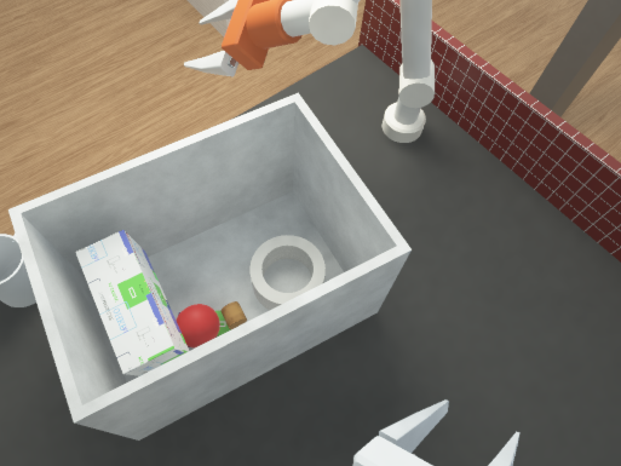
Query: Find the depth of pixel 288,50. Answer in a sentence.
Result: The camera depth at pixel 288,50 is 228.1 centimetres.
Query: How far does the camera sit from the cylinder at 234,315? Answer in a sentence.
Result: The cylinder at 234,315 sits 67.7 centimetres from the camera.
Query: Which of pixel 133,50 and the box at 131,304 is at the greater distance from the camera? Answer in a sentence.
Result: Checking pixel 133,50 against the box at 131,304, the farther from the camera turns out to be pixel 133,50.
Query: distance camera pixel 130,360
Answer in a sentence.
Result: Pixel 130,360 has a depth from the camera of 53.2 centimetres.
Query: I need to know: is pixel 421,433 nearer the camera than pixel 115,81 is?
Result: Yes
